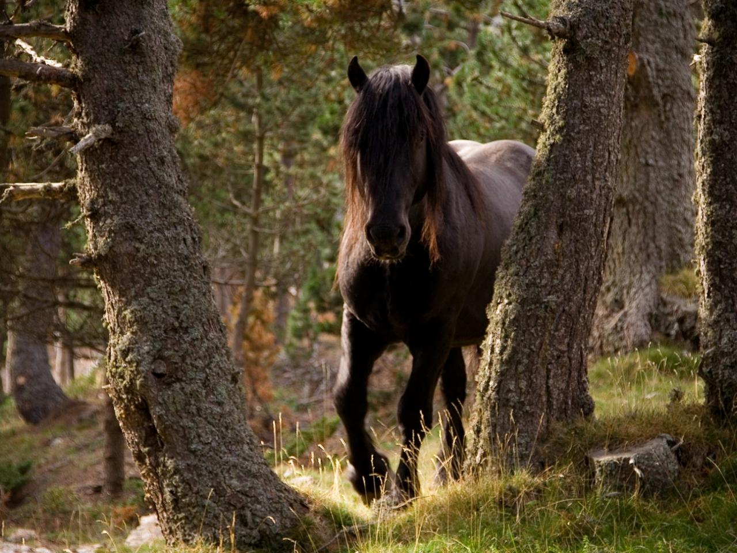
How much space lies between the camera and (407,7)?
76.3ft

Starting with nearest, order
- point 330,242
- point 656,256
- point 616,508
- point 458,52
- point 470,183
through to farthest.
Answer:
point 616,508 → point 470,183 → point 656,256 → point 330,242 → point 458,52

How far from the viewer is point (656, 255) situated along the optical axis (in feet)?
58.2

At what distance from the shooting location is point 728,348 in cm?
977

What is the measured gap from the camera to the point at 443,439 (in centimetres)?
1234

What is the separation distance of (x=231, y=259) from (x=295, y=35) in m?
10.7

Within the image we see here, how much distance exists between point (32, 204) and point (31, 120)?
63.5 inches

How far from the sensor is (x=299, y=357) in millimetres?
38937

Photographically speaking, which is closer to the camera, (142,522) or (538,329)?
(538,329)

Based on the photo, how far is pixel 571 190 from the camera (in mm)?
9586

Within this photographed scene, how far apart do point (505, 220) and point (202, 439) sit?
232 inches

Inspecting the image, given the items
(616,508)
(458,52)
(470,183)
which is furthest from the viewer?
(458,52)

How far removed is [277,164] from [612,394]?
1954 cm

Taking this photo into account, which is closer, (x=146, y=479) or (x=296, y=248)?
(x=146, y=479)

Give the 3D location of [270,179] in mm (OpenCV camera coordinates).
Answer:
(-2152, -2139, 35187)

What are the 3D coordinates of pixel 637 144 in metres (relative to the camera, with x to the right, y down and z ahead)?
(3.01, -1.47, 17.87)

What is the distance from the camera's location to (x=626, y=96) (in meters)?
18.1

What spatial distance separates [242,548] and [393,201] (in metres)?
2.21

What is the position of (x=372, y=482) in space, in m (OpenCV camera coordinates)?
(0.03, 1.53, 11.85)

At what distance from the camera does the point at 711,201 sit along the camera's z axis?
10062 mm

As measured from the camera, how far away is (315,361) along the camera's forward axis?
38.6 meters

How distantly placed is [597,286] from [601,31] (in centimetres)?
155

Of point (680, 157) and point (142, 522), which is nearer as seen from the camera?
point (142, 522)
